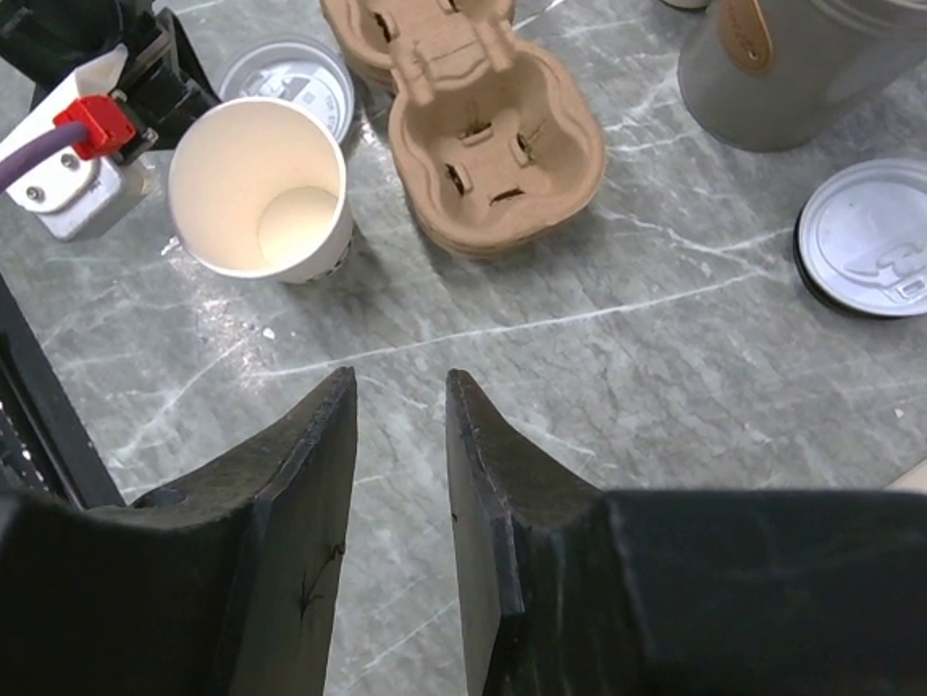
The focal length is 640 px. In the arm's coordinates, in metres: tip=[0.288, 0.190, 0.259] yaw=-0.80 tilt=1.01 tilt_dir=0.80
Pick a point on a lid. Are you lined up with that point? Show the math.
Lid: pixel (289, 83)
Where the gripper would land if it went straight down: (439, 388)
Error right in the picture ≈ -0.100 m
Error up in the picture ≈ 0.202 m
Picture right, in the arm's axes = (cos(yaw), sin(yaw)) = (cos(-0.80), sin(-0.80)) = (0.697, -0.717)
Picture up, in the arm's axes = (-sin(yaw), cos(yaw)) = (0.717, 0.697)
Move = error right · picture right + error up · picture up = -0.100 · (0.697, -0.717) + 0.202 · (0.717, 0.697) = (0.075, 0.212) m
Goal = tip + move = (0.288, 0.190) + (0.075, 0.212) = (0.363, 0.402) m
Distance to move = √(0.075² + 0.212²) = 0.225 m
Lined up (within 0.02 m)? 0.225 ≥ 0.02, so no
